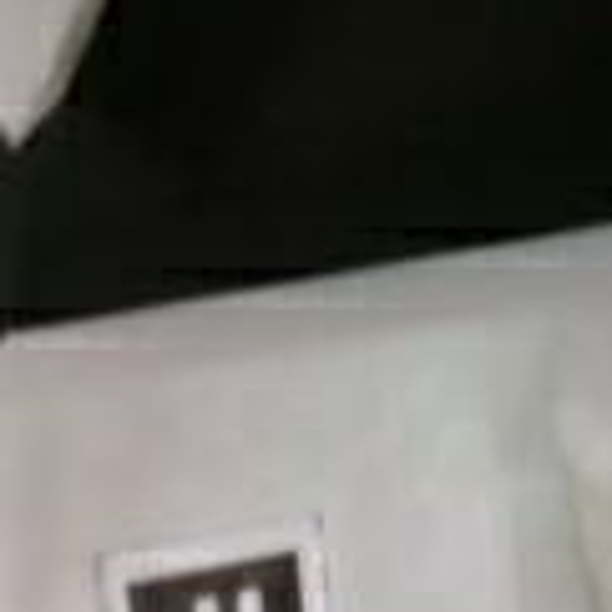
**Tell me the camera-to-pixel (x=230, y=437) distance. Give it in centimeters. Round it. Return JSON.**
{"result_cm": 9}

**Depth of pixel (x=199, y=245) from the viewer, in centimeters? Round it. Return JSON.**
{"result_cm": 10}

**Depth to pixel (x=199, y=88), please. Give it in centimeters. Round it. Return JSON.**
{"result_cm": 9}

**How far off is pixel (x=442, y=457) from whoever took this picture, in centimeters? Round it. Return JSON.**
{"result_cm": 9}

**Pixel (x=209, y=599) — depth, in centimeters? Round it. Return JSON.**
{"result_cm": 9}

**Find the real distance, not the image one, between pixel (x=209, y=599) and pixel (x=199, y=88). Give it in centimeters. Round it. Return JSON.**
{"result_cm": 3}

